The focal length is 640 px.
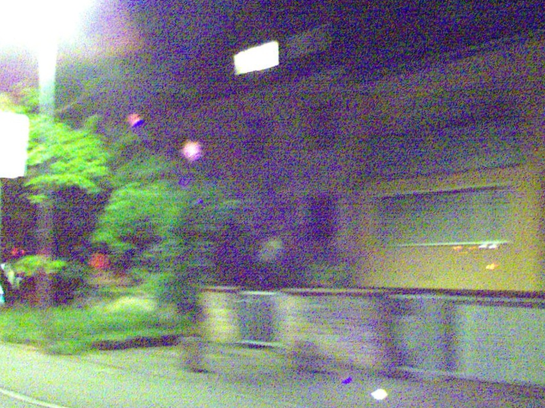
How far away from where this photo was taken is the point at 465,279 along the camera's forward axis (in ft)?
49.4

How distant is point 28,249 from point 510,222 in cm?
1190

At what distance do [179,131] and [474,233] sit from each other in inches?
480

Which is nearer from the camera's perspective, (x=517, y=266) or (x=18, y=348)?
(x=18, y=348)

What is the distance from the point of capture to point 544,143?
1417cm

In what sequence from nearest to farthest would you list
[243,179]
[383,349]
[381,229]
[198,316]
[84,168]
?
[383,349], [198,316], [84,168], [381,229], [243,179]

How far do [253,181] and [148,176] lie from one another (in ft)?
11.5

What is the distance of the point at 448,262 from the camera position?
50.4ft

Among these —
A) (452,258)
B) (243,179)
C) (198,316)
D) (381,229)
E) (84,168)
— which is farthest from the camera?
(243,179)

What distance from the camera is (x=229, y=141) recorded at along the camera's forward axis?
866 inches

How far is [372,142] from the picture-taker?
55.7 feet

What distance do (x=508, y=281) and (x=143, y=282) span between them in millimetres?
8139

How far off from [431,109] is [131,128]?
7877 mm

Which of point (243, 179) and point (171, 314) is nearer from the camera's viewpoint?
point (171, 314)

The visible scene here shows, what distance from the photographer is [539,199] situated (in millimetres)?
14064

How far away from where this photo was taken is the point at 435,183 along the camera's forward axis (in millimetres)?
15739

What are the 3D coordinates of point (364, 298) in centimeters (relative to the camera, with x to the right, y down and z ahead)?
(146, 148, 1025)

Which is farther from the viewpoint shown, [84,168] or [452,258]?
[452,258]

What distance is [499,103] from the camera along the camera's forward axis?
16177mm

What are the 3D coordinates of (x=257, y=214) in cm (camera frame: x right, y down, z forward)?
(-40, 27, 1618)

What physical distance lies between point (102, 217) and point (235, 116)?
869 cm

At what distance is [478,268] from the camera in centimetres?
1490

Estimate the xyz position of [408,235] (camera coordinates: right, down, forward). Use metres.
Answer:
(3.43, 0.77, 16.40)
